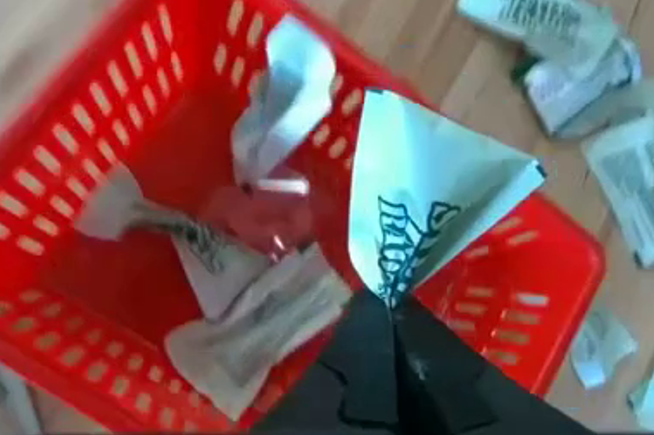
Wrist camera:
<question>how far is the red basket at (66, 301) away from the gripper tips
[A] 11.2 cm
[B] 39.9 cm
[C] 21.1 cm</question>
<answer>[A] 11.2 cm</answer>
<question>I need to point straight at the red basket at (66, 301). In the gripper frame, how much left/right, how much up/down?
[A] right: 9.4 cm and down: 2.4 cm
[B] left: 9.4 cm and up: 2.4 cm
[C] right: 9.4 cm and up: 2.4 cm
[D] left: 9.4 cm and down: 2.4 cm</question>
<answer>[D] left: 9.4 cm and down: 2.4 cm</answer>
